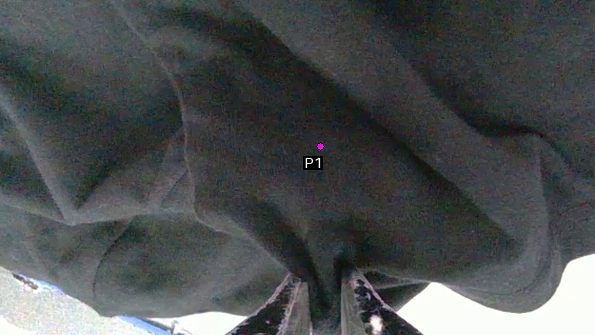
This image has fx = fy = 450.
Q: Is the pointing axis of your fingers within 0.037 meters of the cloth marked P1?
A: Yes.
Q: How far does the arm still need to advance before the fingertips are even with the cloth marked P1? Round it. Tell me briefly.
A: About 0.03 meters, forward only.
